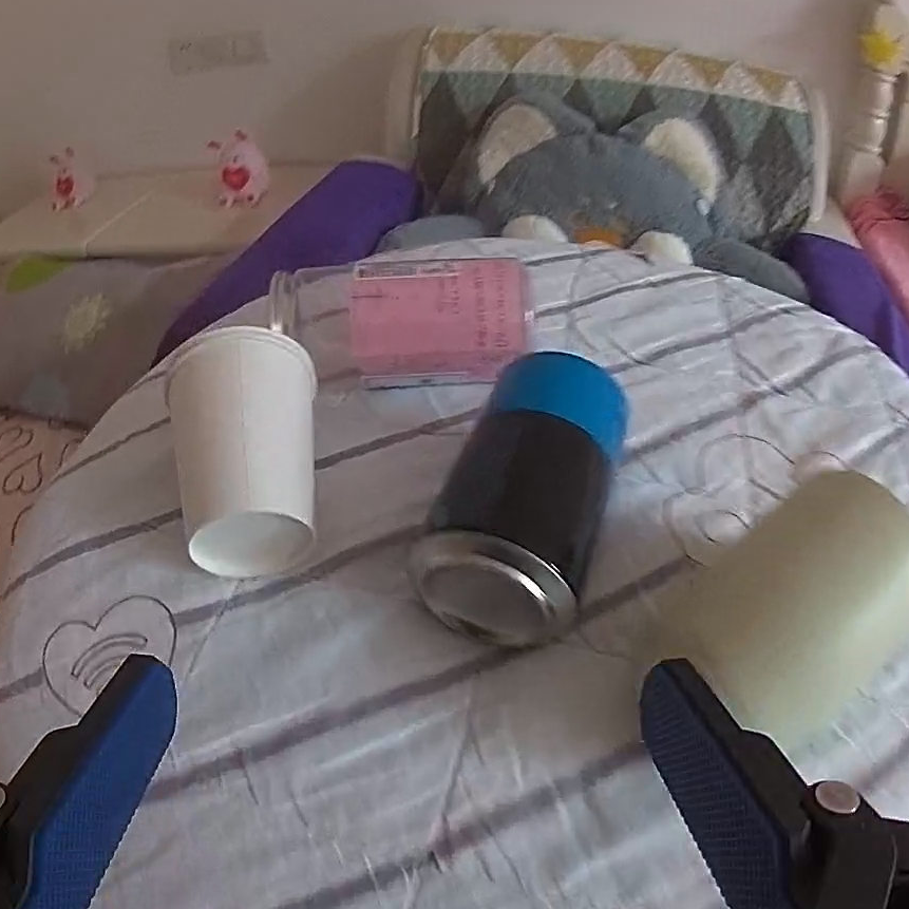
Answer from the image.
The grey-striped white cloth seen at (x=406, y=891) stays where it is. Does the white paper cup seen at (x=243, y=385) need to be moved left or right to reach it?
Right
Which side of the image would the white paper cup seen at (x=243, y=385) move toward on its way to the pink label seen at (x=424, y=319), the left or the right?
Right
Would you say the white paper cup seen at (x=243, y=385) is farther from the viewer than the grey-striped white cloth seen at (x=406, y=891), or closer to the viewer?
Farther
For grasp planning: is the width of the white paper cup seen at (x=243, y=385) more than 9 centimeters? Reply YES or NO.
NO
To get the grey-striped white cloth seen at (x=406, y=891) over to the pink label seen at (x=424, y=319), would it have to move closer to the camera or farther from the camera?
Farther
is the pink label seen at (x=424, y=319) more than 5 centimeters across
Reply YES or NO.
YES
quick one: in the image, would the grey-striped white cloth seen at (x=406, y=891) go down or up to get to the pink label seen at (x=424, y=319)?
Up
